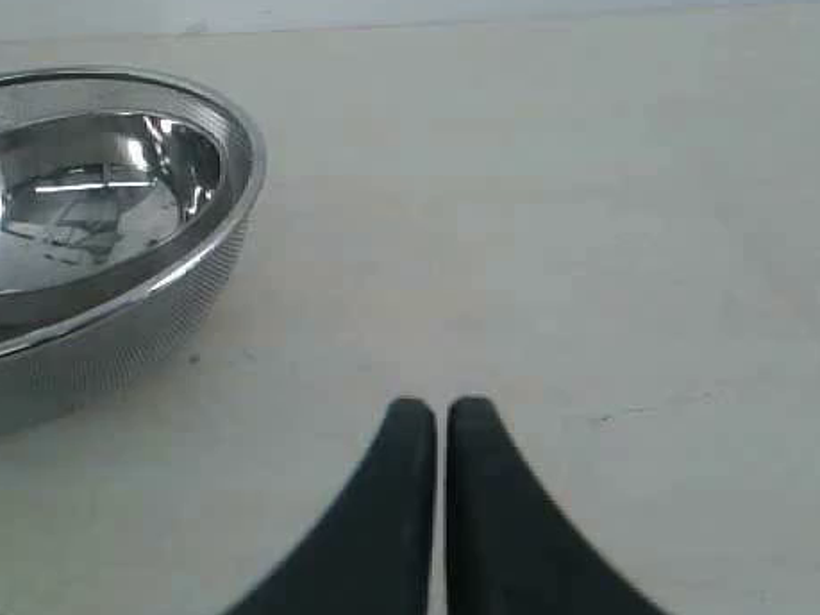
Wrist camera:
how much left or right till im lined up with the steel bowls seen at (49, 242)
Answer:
left by 7.0 inches
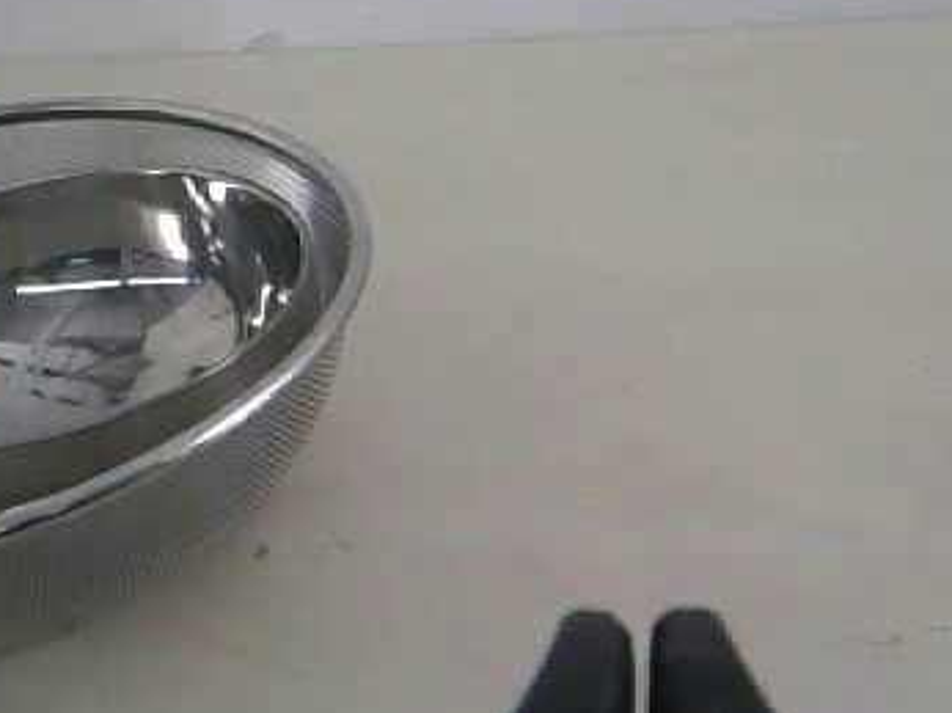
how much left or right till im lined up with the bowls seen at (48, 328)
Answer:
left by 7.0 inches
